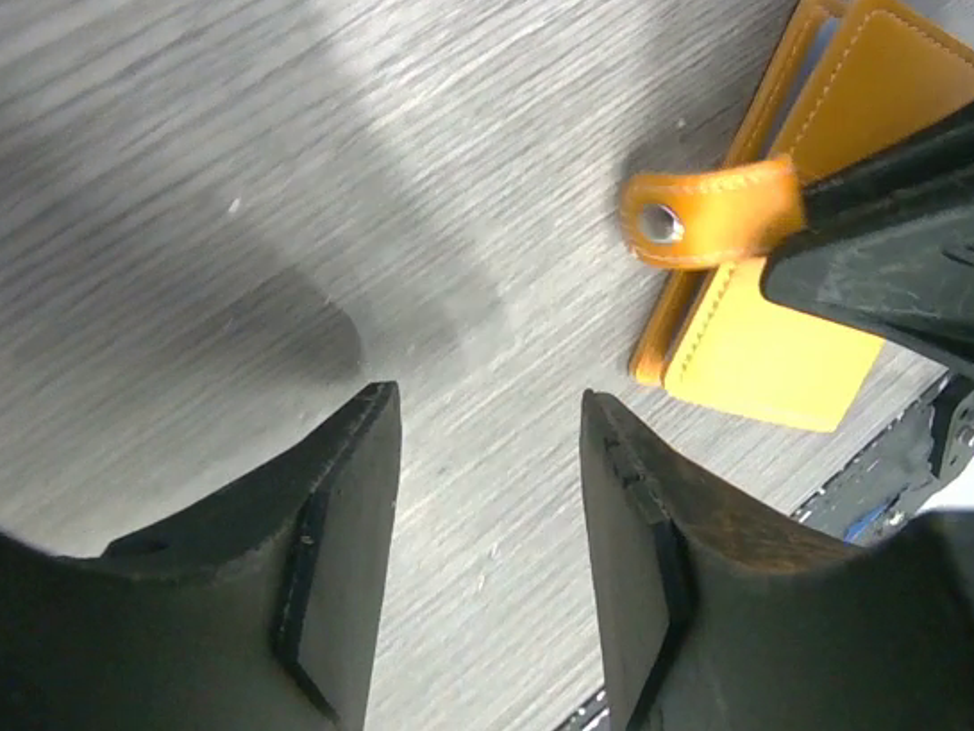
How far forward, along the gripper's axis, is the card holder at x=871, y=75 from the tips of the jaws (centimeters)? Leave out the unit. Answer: 6.9
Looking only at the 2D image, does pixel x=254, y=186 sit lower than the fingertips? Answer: no
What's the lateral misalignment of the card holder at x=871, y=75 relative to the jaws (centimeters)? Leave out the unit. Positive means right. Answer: 8.7
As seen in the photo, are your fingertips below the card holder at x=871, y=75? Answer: yes
